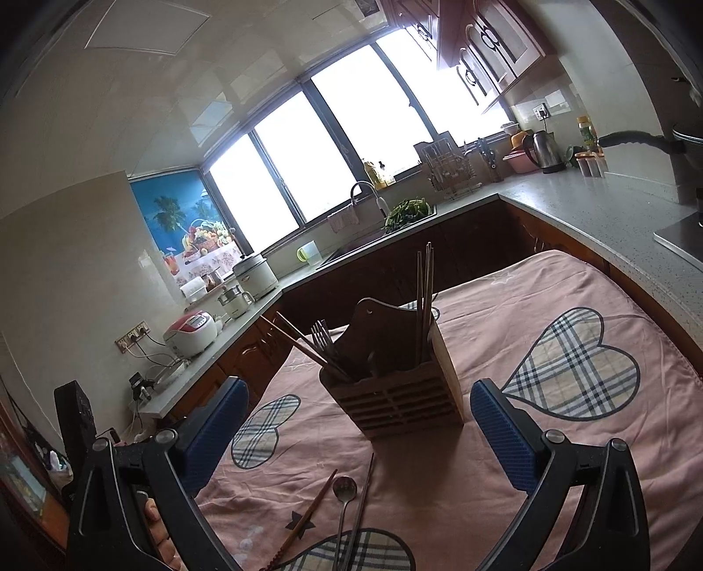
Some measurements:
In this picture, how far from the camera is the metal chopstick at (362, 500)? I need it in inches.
~10.4 in
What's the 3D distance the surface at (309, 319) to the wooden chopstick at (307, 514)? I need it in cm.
~152.7 cm
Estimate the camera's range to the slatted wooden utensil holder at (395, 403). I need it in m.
~0.310 m
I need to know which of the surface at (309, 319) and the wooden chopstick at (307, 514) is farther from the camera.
the surface at (309, 319)
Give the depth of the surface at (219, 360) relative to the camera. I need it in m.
~1.157 m
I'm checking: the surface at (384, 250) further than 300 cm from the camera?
no
